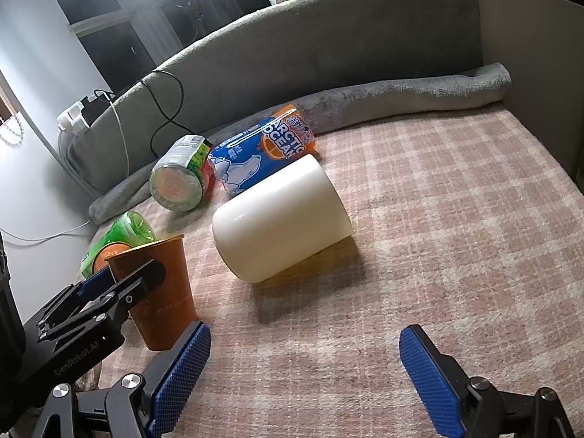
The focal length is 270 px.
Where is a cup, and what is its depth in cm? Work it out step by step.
Pixel: (290, 216)
Edge pixels: (220, 254), (335, 191)
Size in the image = sqrt((335 - 220)^2 + (254 - 191)^2) = 131 px
Real size: about 9.4 cm
Depth = focal length * real size / size in the image = 270 * 9.4 / 131 = 19.4 cm
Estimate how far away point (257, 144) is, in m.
0.293
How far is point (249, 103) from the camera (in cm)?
36.9
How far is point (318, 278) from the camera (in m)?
0.215
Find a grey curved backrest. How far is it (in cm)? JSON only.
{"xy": [250, 64], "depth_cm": 31.8}
